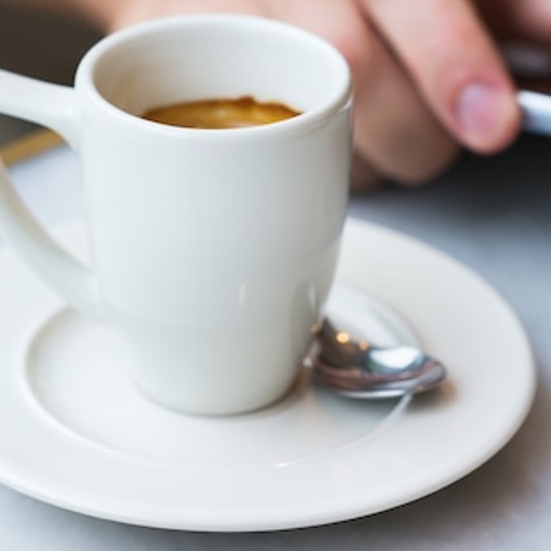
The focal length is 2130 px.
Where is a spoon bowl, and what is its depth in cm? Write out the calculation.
Location: (371, 367)
Edges: (310, 356), (443, 378)
Apparent span = √((443 - 310)² + (378 - 356)²) = 135 px
Real span ≈ 2.7 cm
Depth = focal length × real span / apparent span = 2130 × 2.7 / 135 = 42.6 cm
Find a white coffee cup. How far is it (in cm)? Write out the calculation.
Location: (186, 199)
Edges: (91, 50), (296, 376)
Apparent span = √((296 - 91)² + (376 - 50)²) = 385 px
Real span ≈ 7.6 cm
Depth = focal length × real span / apparent span = 2130 × 7.6 / 385 = 42.0 cm
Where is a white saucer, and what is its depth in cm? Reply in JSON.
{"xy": [218, 466], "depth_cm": 40.5}
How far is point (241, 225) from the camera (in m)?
0.410
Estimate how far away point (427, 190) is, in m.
0.530
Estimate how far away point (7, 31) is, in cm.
64.8
